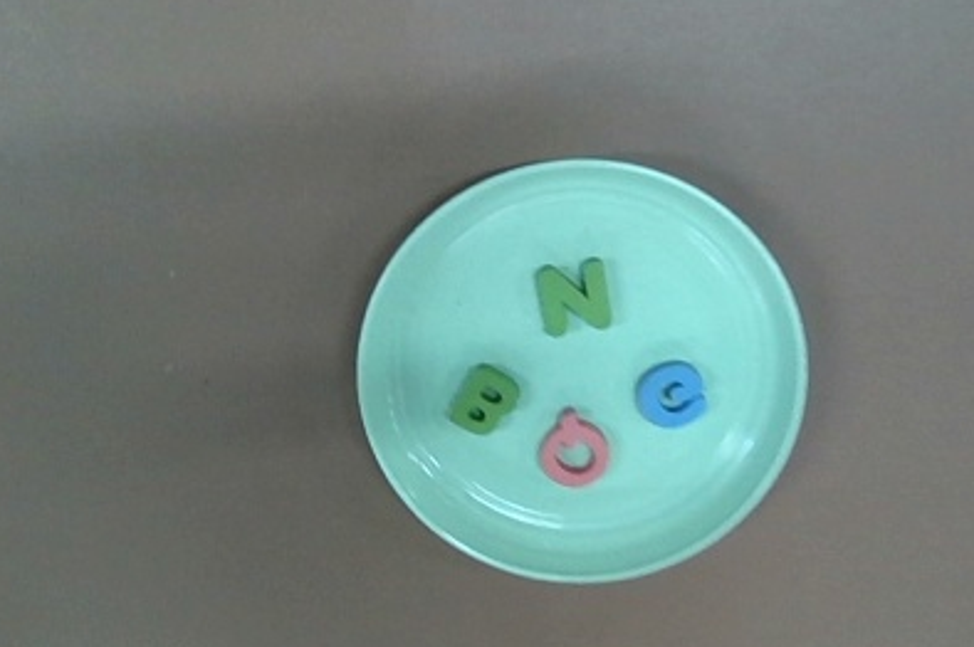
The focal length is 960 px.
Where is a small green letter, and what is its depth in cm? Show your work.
Position in the image: (562, 297)
Opposite edges: (539, 303), (607, 292)
Apparent size = √((607 − 539)² + (303 − 292)²) = 69 px
True size ≈ 3.1 cm
Depth = focal length × true size / apparent size = 960 × 3.1 / 69 = 43.1 cm
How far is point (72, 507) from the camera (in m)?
0.46
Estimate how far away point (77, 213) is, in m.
0.41
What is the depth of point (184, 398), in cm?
44.5
